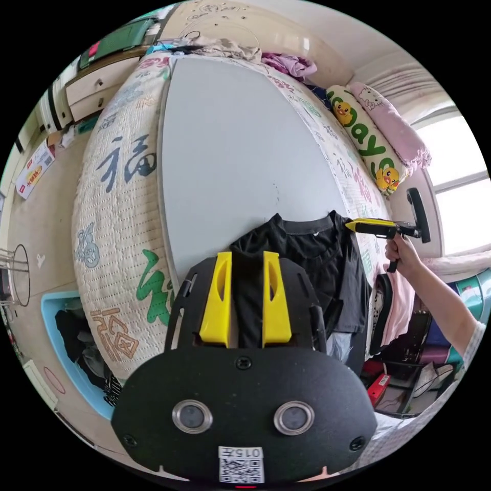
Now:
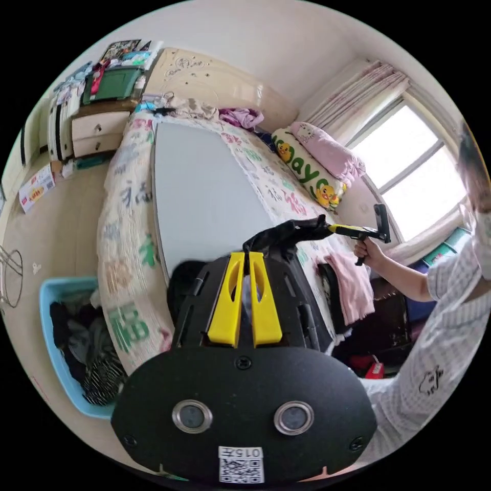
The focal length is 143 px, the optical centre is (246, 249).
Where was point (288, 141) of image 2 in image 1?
[348, 101]
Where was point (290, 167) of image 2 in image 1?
[349, 133]
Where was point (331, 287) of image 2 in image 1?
[384, 305]
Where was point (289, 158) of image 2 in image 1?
[349, 121]
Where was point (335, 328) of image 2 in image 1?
[370, 346]
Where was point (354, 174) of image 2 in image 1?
[419, 164]
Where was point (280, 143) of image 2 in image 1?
[338, 101]
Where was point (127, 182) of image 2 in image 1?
[114, 140]
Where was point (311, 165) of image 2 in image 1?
[377, 138]
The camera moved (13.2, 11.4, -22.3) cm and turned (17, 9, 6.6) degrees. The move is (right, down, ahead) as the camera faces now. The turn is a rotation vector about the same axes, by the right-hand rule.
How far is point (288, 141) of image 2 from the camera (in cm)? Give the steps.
Same point in image 1: (348, 101)
Lens distortion: too large to triangulate
Depth: about 126.4 cm
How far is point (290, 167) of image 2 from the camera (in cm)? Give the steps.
Same point in image 1: (349, 133)
Lens distortion: too large to triangulate
Depth: about 135.2 cm
